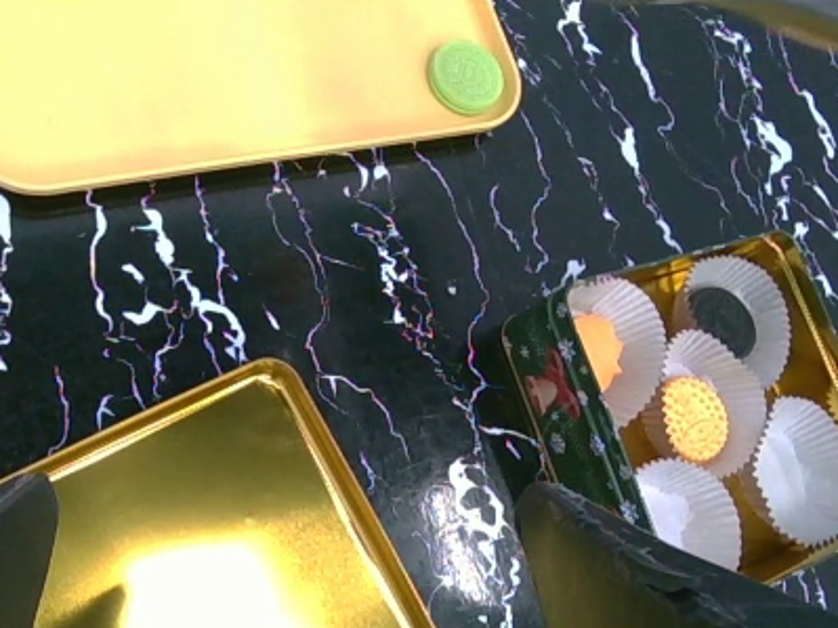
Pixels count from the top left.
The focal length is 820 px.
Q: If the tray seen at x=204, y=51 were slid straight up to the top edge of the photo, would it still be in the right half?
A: no
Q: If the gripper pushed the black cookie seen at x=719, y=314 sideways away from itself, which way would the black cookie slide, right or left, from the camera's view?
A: right
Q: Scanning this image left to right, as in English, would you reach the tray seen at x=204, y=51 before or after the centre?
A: before
